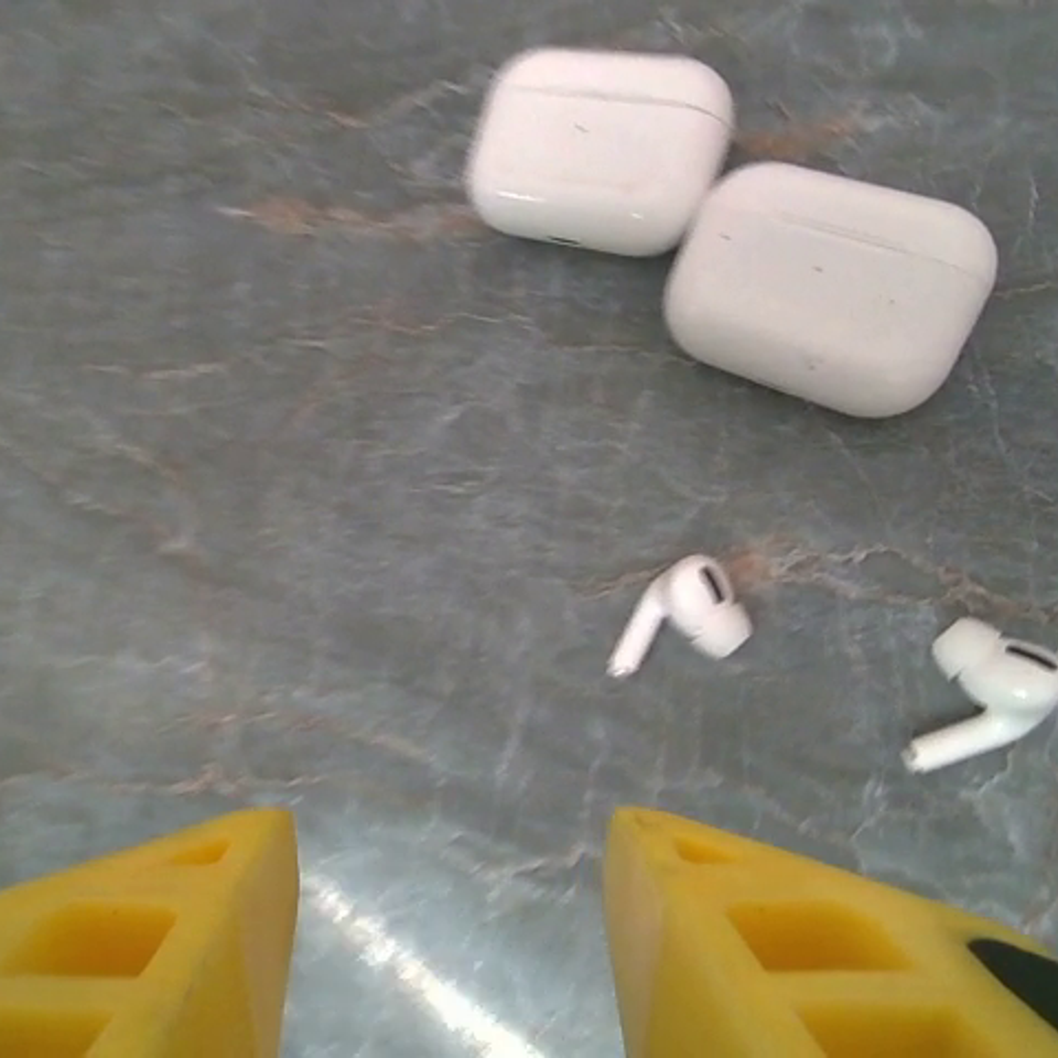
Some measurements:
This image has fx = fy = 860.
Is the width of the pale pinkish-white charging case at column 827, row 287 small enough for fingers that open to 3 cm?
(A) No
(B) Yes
A
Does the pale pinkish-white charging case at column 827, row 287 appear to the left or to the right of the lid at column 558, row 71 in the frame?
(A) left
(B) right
B
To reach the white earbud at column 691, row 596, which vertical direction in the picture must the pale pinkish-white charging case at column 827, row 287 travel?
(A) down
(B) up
A
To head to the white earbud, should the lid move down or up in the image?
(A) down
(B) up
A
